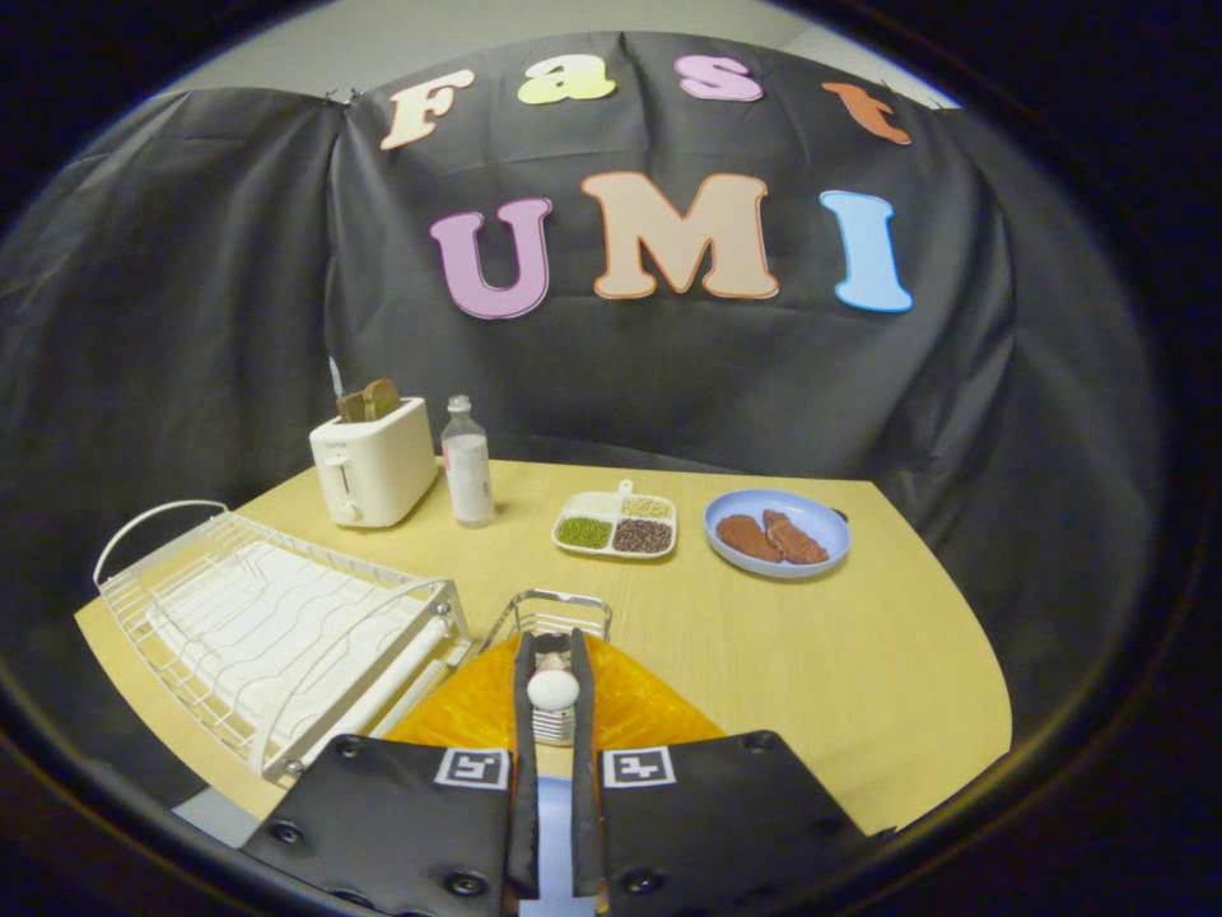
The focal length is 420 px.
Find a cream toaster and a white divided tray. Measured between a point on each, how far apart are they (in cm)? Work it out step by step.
Cream toaster: pixel (372, 454), depth ≈ 52.4 cm
White divided tray: pixel (609, 507), depth ≈ 57.1 cm
Difference across the image ≈ 33.2 cm
Depth difference = 57.1 − 52.4 = 4.7 cm
Straight-line distance = √(difference across the image² + depth difference²) = √(33.2² + 4.7²) = 33.5 cm
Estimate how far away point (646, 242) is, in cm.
66.1
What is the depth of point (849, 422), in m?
0.650
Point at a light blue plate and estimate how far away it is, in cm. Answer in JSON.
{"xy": [812, 517], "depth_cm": 48.6}
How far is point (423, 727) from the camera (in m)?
0.077
